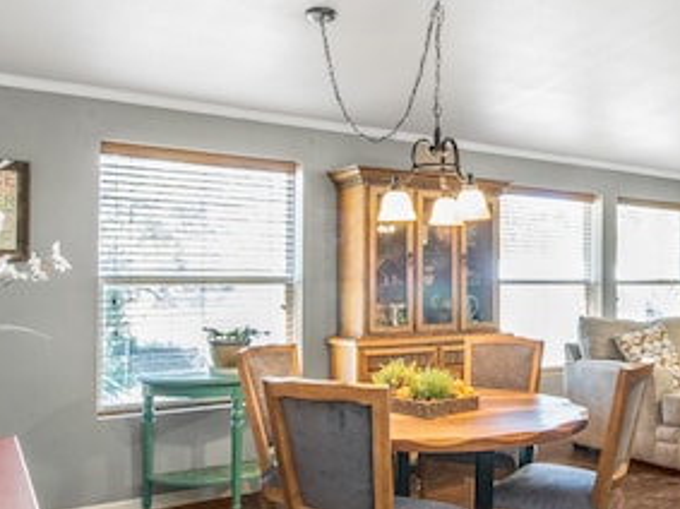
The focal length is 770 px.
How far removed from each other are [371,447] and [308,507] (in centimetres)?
33

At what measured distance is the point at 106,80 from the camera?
4214 millimetres

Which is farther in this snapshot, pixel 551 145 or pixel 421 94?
pixel 551 145

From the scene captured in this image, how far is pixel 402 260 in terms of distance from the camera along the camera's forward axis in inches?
188

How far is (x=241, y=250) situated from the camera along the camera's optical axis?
4763mm

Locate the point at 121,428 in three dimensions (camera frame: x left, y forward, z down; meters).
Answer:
(1.14, 4.35, 0.94)

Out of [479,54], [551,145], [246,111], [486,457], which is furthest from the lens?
[551,145]

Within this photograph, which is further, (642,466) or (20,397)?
(642,466)

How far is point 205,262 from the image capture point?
466 cm

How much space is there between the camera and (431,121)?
16.7 ft

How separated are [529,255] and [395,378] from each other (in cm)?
323

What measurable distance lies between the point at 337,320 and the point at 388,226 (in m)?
0.70

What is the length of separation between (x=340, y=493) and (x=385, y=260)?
2.52 m

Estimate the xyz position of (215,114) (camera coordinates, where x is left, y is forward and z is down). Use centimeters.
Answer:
(68, 465, -80)

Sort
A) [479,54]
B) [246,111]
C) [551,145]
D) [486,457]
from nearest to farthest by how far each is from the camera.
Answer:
[486,457]
[479,54]
[246,111]
[551,145]

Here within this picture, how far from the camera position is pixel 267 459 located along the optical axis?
334 centimetres

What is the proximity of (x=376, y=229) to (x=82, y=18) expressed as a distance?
1.94 m

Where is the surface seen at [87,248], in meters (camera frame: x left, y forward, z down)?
(1.27, 4.31, -0.02)

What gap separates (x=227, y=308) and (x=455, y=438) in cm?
250

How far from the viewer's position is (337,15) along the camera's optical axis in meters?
3.37

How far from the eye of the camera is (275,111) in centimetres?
475

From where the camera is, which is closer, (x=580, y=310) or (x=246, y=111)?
(x=246, y=111)

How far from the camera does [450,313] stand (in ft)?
16.1
